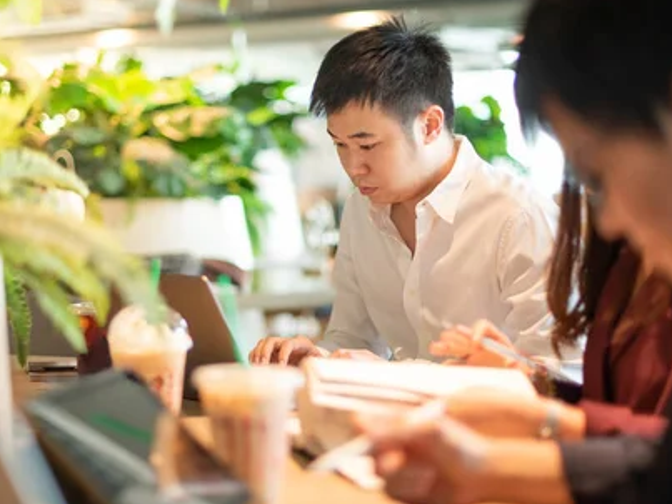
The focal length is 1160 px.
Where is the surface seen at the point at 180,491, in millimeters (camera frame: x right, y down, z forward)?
(-133, 206, 995)

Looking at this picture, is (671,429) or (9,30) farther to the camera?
(9,30)

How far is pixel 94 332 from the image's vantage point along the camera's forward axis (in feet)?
6.91

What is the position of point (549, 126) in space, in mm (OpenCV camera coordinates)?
(226, -134, 1244)

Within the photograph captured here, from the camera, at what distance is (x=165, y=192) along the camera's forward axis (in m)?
3.28

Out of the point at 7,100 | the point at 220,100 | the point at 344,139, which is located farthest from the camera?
the point at 220,100

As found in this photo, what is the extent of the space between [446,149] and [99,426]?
2.07 metres

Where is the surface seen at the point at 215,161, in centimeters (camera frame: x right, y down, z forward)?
(-38, -29, 365)

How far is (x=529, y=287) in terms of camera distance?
2.77 meters

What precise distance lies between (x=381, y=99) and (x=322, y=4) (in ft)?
22.6

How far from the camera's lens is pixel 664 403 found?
5.31ft

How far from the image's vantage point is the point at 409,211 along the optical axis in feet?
10.2

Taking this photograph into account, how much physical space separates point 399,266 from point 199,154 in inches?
27.2

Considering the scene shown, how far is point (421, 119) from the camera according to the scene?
2.93m

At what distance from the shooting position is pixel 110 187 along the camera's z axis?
126 inches

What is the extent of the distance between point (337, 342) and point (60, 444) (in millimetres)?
2123

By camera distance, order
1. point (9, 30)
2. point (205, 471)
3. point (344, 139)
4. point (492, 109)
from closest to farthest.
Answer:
1. point (205, 471)
2. point (344, 139)
3. point (492, 109)
4. point (9, 30)

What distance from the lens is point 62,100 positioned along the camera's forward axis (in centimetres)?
315

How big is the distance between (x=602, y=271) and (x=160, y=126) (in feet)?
5.77

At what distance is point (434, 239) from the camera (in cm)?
300

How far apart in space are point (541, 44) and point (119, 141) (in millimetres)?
2197

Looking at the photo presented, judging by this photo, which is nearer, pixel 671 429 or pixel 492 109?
pixel 671 429
